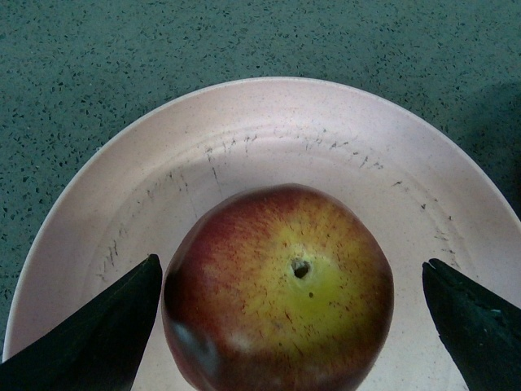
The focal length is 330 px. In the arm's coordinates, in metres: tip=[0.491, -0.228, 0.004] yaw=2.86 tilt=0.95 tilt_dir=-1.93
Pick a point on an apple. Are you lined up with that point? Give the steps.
Apple: pixel (277, 285)
Where the gripper would land, going straight down: (288, 268)
Error right in the image ≈ -0.006 m
Error up in the image ≈ -0.008 m
Image right, in the arm's axes = (cos(yaw), sin(yaw)) = (cos(2.86), sin(2.86)) = (-0.961, 0.278)
Image up, in the arm's axes = (-sin(yaw), cos(yaw)) = (-0.278, -0.961)
Move = error right × image right + error up × image up = -0.006 × (-0.961, 0.278) + (-0.008) × (-0.278, -0.961) = (0.008, 0.006) m
Goal = tip + move = (0.491, -0.228) + (0.008, 0.006) = (0.499, -0.222) m
Length of the move = √(0.008² + 0.006²) = 0.010 m
Lined up (within 0.02 m)? 0.010 < 0.02, so yes
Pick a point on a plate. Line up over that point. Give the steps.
Plate: pixel (244, 122)
Where the gripper would land, going straight down: (288, 268)
Error right in the image ≈ -0.013 m
Error up in the image ≈ 0.085 m
Image right, in the arm's axes = (cos(yaw), sin(yaw)) = (cos(2.86), sin(2.86)) = (-0.961, 0.278)
Image up, in the arm's axes = (-sin(yaw), cos(yaw)) = (-0.278, -0.961)
Move = error right × image right + error up × image up = -0.013 × (-0.961, 0.278) + 0.085 × (-0.278, -0.961) = (-0.011, -0.085) m
Goal = tip + move = (0.491, -0.228) + (-0.011, -0.085) = (0.480, -0.313) m
Length of the move = √((-0.011)² + (-0.085)²) = 0.086 m
Lined up already (within 0.02 m)? 0.086 ≥ 0.02, so no
